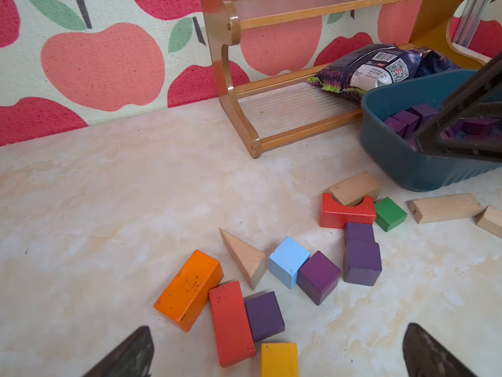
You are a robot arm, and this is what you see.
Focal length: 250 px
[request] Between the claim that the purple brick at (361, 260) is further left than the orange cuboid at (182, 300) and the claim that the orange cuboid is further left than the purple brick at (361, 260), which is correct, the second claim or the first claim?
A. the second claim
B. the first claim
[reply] A
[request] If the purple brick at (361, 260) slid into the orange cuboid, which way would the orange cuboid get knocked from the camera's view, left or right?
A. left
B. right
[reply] A
